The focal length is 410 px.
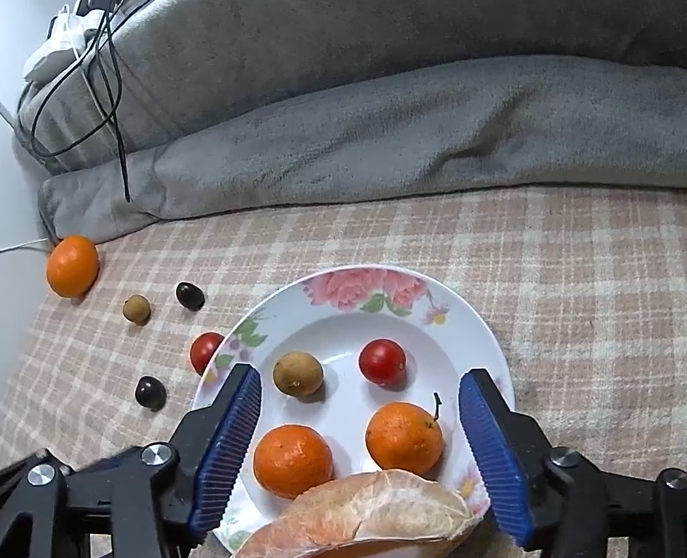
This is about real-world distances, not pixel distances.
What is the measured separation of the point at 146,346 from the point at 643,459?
14.38 inches

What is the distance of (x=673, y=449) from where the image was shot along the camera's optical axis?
0.457ft

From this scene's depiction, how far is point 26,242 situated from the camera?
1.556 ft

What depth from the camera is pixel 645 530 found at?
0.05 meters

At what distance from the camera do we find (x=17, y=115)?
1.346 feet

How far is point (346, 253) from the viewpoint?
0.29 m

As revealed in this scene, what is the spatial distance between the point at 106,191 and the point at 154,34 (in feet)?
0.74

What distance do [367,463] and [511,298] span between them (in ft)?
0.40

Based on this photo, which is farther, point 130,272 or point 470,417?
point 130,272

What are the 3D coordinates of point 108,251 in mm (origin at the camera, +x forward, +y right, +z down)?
(449, -290, -32)

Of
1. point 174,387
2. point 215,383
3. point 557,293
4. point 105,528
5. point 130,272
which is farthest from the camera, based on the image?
point 130,272

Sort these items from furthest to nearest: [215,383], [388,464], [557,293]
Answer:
[215,383], [557,293], [388,464]

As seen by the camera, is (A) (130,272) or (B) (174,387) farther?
(A) (130,272)

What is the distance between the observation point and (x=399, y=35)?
246mm

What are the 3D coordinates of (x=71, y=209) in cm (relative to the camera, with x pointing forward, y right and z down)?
(46.7, -37.0, -9.2)

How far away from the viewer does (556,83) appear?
212mm

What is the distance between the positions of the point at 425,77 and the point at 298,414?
0.23 m

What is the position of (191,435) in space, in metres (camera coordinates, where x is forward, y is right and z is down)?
(0.085, -0.035, 0.036)

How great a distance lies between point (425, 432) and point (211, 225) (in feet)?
0.96

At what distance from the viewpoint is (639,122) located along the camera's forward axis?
0.629ft

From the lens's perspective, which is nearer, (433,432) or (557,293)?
(433,432)

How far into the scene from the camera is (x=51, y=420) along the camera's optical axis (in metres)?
0.33

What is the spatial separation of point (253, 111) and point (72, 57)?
10.98 inches
